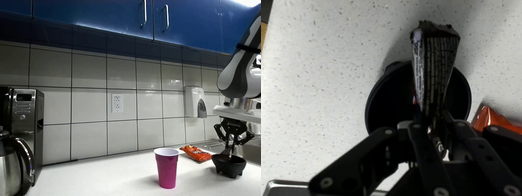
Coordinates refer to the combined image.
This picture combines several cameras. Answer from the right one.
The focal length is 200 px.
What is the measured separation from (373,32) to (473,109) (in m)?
0.198

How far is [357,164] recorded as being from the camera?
0.092 meters

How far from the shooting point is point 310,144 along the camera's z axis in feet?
0.904

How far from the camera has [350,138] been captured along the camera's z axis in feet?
0.939

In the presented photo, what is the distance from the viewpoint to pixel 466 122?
0.431ft

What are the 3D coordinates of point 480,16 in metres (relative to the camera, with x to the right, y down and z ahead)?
(0.111, -0.102, 0.247)

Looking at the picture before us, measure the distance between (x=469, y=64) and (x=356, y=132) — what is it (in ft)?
0.608

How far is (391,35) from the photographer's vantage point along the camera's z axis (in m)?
0.233

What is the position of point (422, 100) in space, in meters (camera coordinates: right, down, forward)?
(0.022, 0.002, 0.142)

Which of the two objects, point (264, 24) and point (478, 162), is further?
point (264, 24)

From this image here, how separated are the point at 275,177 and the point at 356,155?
0.256 metres

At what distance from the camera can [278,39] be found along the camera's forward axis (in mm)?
207

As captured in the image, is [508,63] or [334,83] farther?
[508,63]

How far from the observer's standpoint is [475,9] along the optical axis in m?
0.242

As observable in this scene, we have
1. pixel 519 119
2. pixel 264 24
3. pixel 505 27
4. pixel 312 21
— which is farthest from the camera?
pixel 264 24

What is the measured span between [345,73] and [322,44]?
4.1cm

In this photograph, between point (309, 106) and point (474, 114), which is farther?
point (474, 114)

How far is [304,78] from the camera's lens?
0.761ft

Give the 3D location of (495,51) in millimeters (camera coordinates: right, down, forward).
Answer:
(145, -64, 276)

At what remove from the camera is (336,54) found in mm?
228

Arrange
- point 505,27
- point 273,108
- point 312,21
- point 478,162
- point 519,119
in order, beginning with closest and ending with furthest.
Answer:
point 478,162, point 312,21, point 273,108, point 505,27, point 519,119

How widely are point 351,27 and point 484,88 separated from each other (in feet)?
0.696

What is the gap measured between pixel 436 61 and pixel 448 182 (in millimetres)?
81
